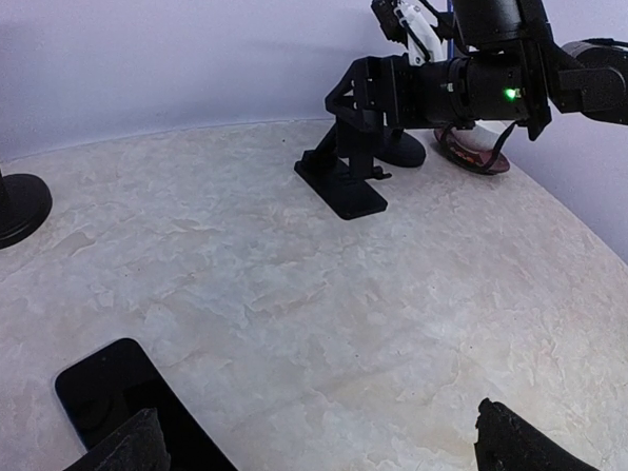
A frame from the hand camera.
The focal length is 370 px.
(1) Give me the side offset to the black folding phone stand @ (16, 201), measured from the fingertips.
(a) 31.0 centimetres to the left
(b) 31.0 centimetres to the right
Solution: (a)
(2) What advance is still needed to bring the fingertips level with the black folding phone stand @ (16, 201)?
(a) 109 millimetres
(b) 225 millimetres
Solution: (b)
